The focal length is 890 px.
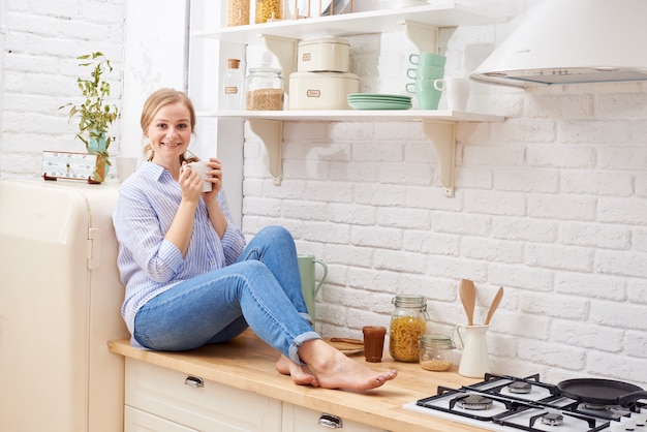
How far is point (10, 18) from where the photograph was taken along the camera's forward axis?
362 cm

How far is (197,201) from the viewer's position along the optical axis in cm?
310

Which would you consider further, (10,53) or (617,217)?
(10,53)

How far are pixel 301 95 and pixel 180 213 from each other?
612 millimetres

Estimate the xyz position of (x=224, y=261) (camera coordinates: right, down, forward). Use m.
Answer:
(-0.37, 0.17, 3.34)

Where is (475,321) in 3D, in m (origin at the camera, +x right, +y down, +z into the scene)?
(0.51, 0.36, 2.97)

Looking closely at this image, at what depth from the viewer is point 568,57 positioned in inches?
88.6

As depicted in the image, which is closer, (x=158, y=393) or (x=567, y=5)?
(x=567, y=5)

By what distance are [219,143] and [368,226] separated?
2.52 feet

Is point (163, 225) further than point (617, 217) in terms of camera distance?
Yes

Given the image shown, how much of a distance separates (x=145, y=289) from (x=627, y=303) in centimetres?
161

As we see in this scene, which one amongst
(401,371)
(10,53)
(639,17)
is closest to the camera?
(639,17)

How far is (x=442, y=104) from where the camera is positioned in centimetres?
307

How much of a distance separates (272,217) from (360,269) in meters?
0.51

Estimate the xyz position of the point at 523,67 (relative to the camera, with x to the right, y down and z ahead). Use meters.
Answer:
(0.52, -0.39, 2.32)

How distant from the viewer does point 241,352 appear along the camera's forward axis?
3.14m

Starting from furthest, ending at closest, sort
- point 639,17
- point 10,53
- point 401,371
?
point 10,53
point 401,371
point 639,17

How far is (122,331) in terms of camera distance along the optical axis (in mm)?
3322

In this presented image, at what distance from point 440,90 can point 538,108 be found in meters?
0.31

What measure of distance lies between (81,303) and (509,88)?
1667 millimetres

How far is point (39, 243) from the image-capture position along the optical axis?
3246mm

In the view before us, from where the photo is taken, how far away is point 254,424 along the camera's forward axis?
9.16 ft

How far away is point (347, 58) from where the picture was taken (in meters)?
3.20
